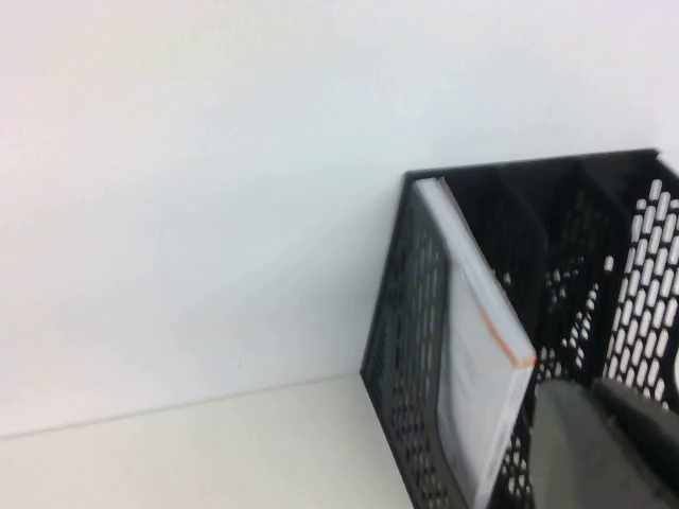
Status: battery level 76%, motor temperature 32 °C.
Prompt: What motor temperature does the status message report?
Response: The reported motor temperature is 32 °C.

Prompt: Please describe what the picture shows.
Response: The picture shows a black perforated holder containing a flat white item with a small orange band, standing on a pale surface against a white wall, with a dark, blurry shape at the lower right.

Prompt: Report the depth value at the spot at [206, 360]. I need it in millimeters.
Response: 630 mm

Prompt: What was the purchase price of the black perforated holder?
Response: The price of the holder cannot be determined from the photo.

